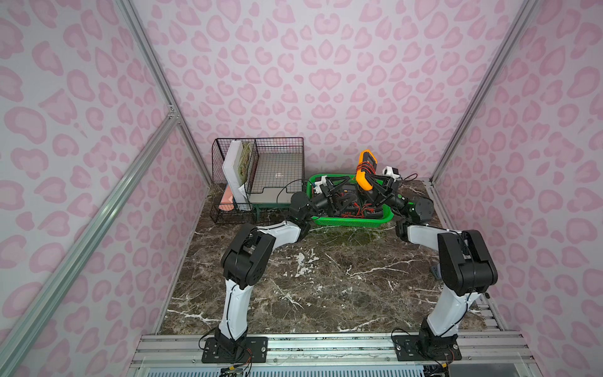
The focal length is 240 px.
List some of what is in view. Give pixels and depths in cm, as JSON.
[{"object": "black wire desk organizer", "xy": [254, 172], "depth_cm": 105.3}, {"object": "pink notebook", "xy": [226, 204], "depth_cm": 104.5}, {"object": "white upright folder", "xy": [236, 167], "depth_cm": 95.7}]
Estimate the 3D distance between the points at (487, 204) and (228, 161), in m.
1.041
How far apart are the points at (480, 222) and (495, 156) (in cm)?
27.0
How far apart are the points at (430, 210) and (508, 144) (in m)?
0.432
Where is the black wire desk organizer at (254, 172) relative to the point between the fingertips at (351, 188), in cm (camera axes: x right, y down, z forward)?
-39.4, -8.0, 23.2
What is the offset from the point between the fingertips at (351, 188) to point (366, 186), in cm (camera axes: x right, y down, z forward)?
3.8, -0.1, -6.3
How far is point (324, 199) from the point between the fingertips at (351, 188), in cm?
10.8
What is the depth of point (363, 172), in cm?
75.1
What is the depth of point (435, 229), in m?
0.642
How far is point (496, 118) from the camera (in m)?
0.868
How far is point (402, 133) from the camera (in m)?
1.066
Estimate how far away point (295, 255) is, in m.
0.963
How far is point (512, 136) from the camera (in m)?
0.807
